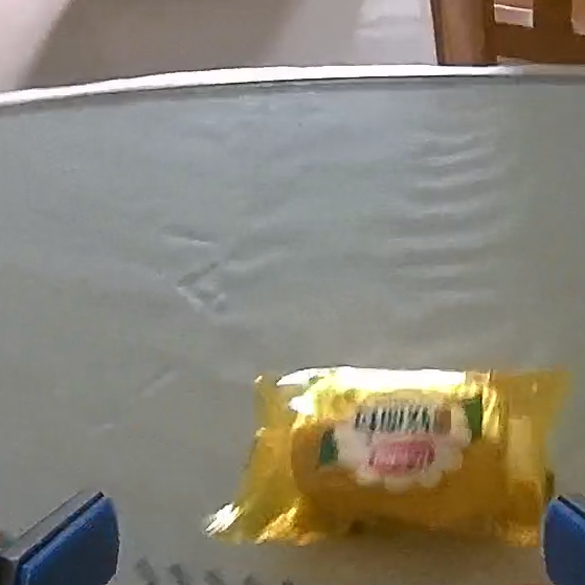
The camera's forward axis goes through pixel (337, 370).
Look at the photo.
xyz of the yellow snack packet relative to the camera, in cm, axes x right, y down, z forward. Answer: (0.7, 4.1, 24.1)
